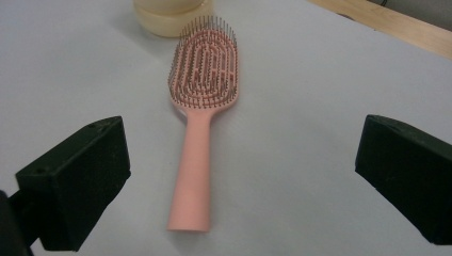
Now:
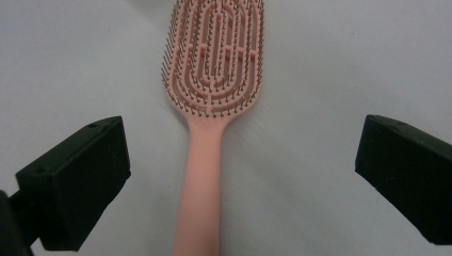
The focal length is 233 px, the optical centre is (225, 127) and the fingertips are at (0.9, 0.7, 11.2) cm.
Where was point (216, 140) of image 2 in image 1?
[206, 123]
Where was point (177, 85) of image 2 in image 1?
[178, 93]
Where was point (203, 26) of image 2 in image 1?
[196, 58]
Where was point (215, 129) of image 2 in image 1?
[205, 115]
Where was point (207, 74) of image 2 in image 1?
[199, 85]
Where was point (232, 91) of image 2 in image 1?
[217, 94]
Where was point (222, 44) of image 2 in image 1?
[209, 68]
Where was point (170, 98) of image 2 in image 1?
[173, 101]
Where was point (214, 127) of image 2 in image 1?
[205, 113]
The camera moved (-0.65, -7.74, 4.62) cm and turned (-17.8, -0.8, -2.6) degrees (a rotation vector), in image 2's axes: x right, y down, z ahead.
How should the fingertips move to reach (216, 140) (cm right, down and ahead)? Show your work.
Match in image 1: (206, 123)
Lens distortion: small
Corrected for the turn = (206, 123) rotated by (17.8, 0.8, 2.6) degrees = (210, 47)
Disparity in y = 47 - 140 = -93 px
Pixels from centre = 47 - 127 = -80 px
Depth = (focal length * move down - pixels from centre * move ahead) / disparity = (233 * (-7.74) - (-80) * 4.62) / (-93) = (-1803.42 - (-369.6)) / (-93) = -1433.82 / (-93) = 15.4 cm
Right of the camera = (x - centre x) * depth / focal length = (216 - 225) * 15.4 / 233 = -0.6 cm
Down from the camera = (y - centre y) * depth / focal length = (140 - 127) * 15.4 / 233 = 0.9 cm
From the fingertips = (right, down, depth) - fingertips = (-0.6, 0.9, 15.4) - (0.9, 0.7, 11.2) = (-1.5, 0.2, 4.2) cm
If I closed now, would that point be between the fingertips? no
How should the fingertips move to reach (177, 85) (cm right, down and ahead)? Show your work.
Match in image 1: (178, 93)
Lens distortion: small
Corrected for the turn = (178, 93) rotated by (17.8, 0.8, 2.6) degrees = (180, 11)
Disparity in y = 11 - 85 = -74 px
Pixels from centre = 11 - 127 = -116 px
Depth = (focal length * move down - pixels from centre * move ahead) / disparity = (233 * (-7.74) - (-116) * 4.62) / (-74) = (-1803.42 - (-535.92)) / (-74) = -1267.5 / (-74) = 17.1 cm
Right of the camera = (x - centre x) * depth / focal length = (177 - 225) * 17.1 / 233 = -3.5 cm
Down from the camera = (y - centre y) * depth / focal length = (85 - 127) * 17.1 / 233 = -3.1 cm
From the fingertips = (right, down, depth) - fingertips = (-3.5, -3.1, 17.1) - (0.9, 0.7, 11.2) = (-4.4, -3.8, 5.9) cm
If I closed now, would that point be between the fingertips? no
